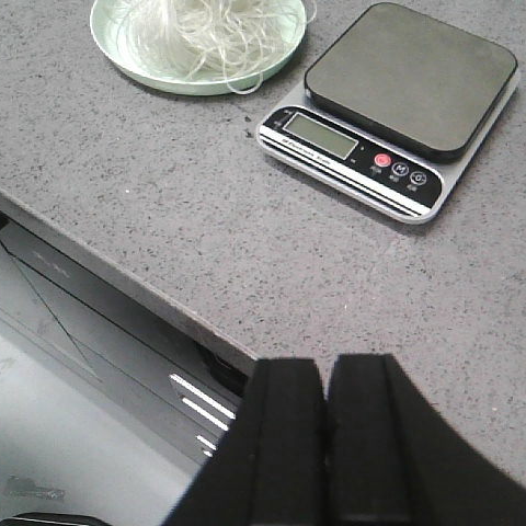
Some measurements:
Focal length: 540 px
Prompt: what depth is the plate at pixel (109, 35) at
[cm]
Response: 46.2

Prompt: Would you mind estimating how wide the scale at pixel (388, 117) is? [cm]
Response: 14.3

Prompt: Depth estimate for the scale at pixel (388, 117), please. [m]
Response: 0.398

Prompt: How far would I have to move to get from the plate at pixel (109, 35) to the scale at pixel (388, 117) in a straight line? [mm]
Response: 252

